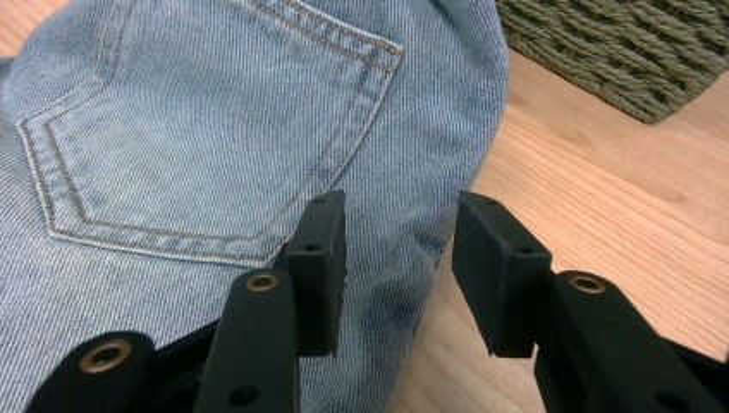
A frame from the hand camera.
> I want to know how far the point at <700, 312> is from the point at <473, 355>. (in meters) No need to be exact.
~0.09 m
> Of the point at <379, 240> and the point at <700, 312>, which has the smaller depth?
the point at <379, 240>
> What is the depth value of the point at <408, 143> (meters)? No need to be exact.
~0.13 m
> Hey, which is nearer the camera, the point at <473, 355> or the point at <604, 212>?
the point at <473, 355>
